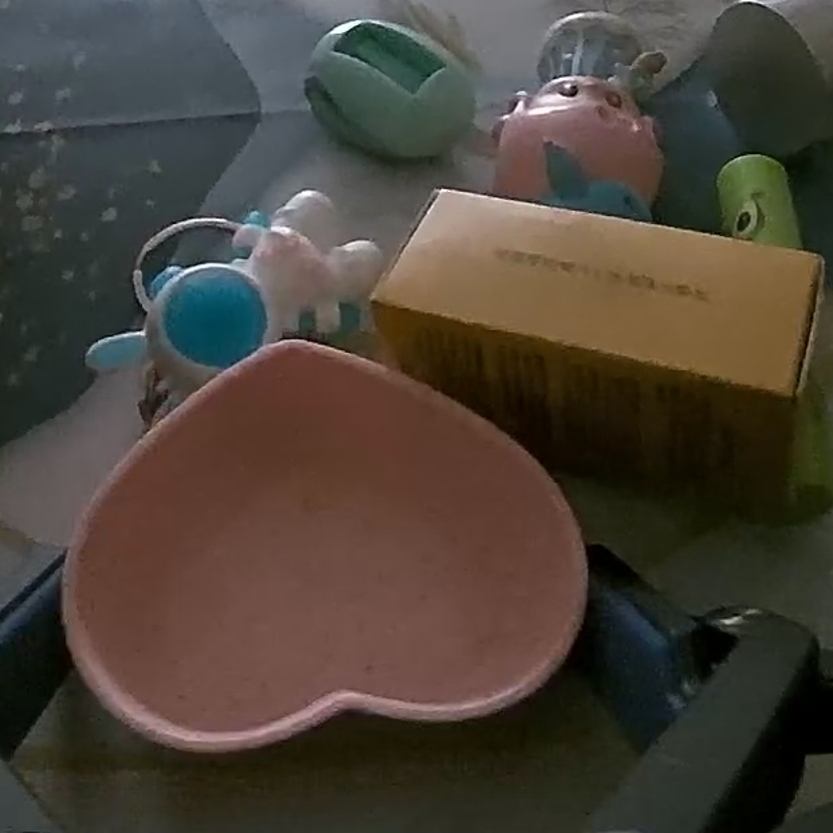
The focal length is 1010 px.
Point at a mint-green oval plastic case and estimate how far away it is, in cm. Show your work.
Pixel: (389, 90)
Edges: (307, 65), (474, 120)
Size in pixels = √((474 − 307)² + (120 − 65)²) = 176 px
Physical size ≈ 3.9 cm
Depth = focal length × physical size / size in pixels = 1010 × 3.9 / 176 = 22.4 cm
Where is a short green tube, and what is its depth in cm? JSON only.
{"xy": [758, 197], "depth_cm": 19.6}
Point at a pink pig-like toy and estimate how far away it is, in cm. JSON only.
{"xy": [584, 144], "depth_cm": 18.6}
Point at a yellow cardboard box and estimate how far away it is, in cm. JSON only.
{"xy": [604, 325], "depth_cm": 14.9}
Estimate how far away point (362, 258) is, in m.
0.191
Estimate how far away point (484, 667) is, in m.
0.133
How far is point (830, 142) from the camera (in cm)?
23.0
